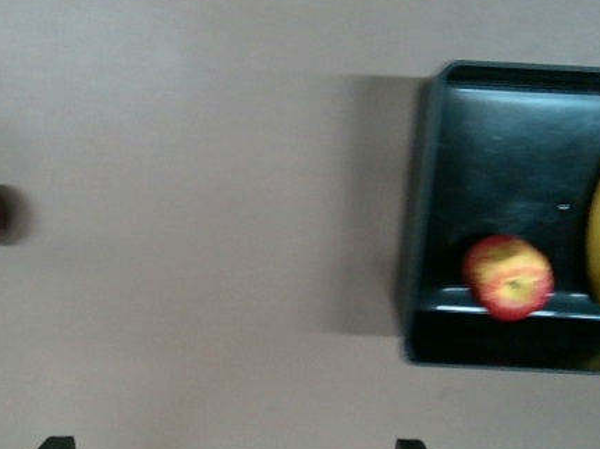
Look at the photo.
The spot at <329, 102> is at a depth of 50.0 centimetres.
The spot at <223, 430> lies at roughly 57.7 centimetres from the camera.
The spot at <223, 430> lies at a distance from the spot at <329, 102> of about 36.4 centimetres.
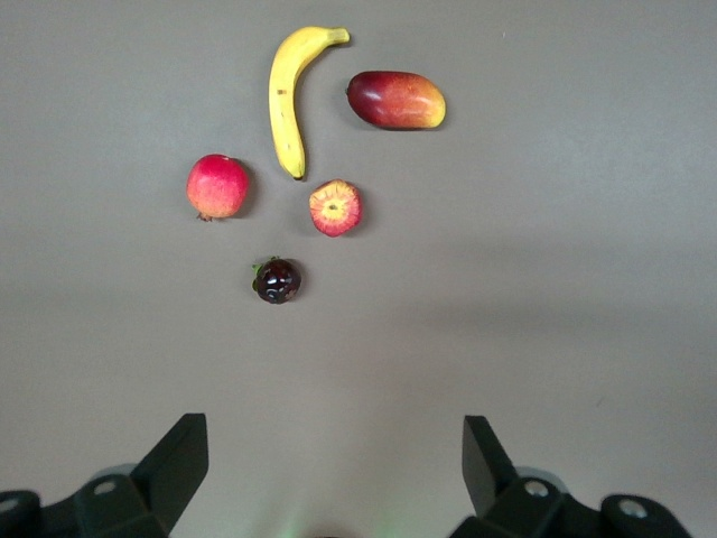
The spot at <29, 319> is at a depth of 63.7 centimetres.
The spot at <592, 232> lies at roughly 58.8 centimetres from the camera.
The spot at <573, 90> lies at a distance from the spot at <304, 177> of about 36.7 centimetres.
